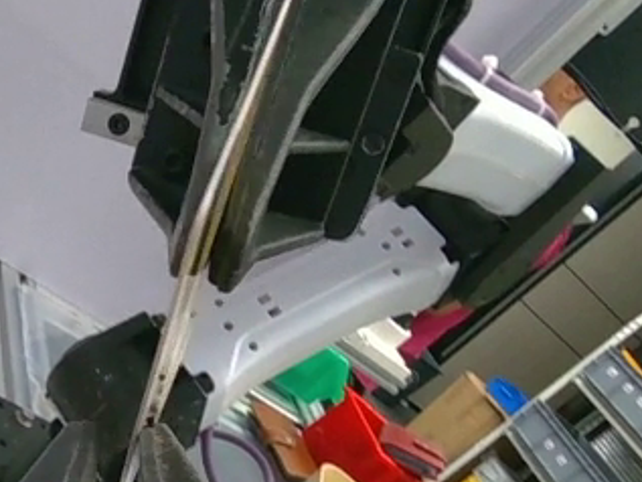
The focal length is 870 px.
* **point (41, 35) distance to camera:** 687 millimeters
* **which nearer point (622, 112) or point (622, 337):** point (622, 112)
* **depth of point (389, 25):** 224 millimeters
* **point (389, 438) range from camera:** 969 millimeters
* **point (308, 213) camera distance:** 229 millimeters
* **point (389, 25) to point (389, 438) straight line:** 793 millimeters
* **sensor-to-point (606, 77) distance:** 1009 millimeters
